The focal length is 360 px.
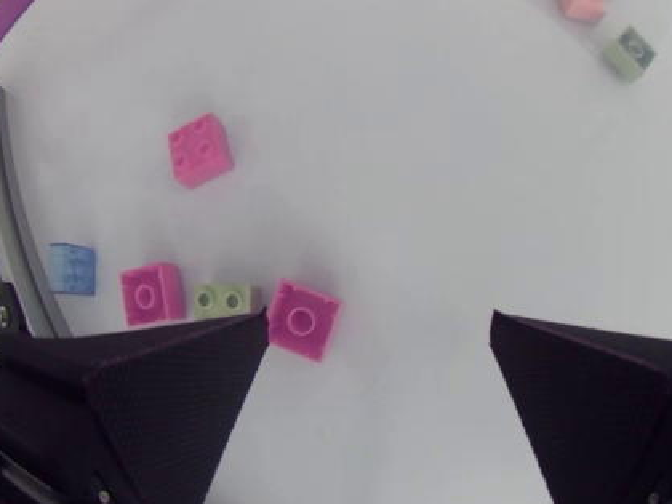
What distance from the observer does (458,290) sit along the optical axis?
18.1cm

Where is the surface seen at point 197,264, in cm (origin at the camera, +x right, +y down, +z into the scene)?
(-8.0, 0.8, 20.0)

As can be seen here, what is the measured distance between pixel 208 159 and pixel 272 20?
116mm

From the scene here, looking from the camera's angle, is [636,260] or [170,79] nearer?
[636,260]

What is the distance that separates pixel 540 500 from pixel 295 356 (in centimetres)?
17.6

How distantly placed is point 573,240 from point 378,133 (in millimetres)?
129

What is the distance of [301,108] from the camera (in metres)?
0.203

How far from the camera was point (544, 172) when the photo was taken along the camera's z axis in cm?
18.2

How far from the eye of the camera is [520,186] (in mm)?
183

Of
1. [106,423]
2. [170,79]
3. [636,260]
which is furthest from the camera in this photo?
[170,79]

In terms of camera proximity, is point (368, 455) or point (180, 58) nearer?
point (368, 455)

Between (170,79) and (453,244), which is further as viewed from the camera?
(170,79)

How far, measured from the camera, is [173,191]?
0.208 metres

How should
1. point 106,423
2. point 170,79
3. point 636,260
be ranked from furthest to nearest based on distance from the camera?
point 170,79
point 636,260
point 106,423

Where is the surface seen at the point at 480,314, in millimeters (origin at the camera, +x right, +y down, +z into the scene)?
(75, 34, 179)

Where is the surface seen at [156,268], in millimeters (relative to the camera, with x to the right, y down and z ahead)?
(-99, 10, 182)

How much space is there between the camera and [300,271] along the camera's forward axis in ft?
0.632

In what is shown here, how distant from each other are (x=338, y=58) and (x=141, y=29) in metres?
0.182

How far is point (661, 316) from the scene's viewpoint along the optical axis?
6.34 inches

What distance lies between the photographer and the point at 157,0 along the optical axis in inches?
9.22

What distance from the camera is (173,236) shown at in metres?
0.205

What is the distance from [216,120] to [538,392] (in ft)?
0.669

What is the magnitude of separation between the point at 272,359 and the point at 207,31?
228 millimetres
